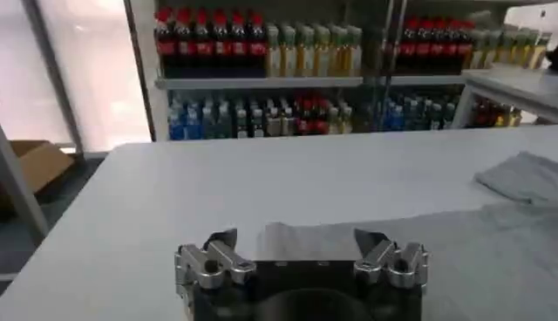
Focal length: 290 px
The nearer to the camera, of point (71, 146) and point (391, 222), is point (391, 222).
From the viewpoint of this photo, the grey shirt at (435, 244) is 32 cm away.
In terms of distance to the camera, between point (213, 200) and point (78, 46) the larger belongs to point (78, 46).
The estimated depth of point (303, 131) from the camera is 137 cm.
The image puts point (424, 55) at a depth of 132 cm.
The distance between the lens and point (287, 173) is 44 cm.
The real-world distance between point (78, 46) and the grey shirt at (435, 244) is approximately 195 cm.
